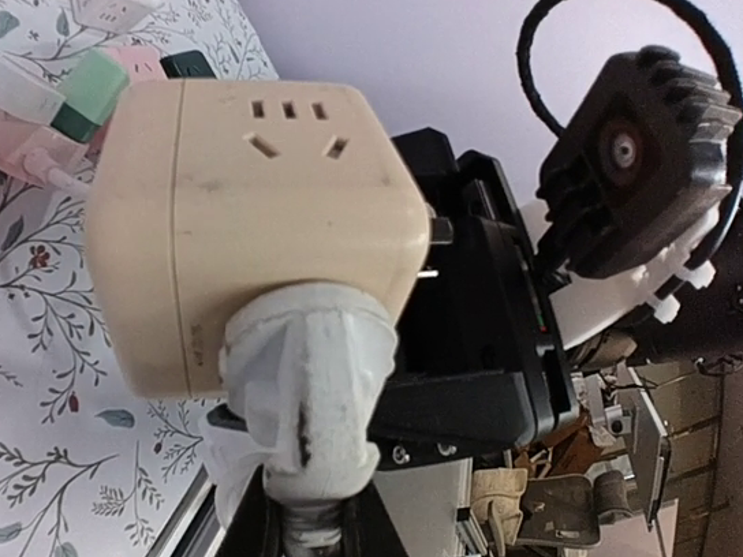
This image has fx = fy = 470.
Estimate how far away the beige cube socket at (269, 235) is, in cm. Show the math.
Physical size ≈ 5.7 cm
Edge pixels: (86, 243), (430, 229)
Size in the image = sqrt((430 - 86)^2 + (243 - 229)^2) = 344 px
Distance = focal length * physical size / size in the image = 470 * 5.7 / 344 = 7.8 cm
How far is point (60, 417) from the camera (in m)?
0.231
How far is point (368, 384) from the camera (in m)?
0.075
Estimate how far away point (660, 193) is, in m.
0.072
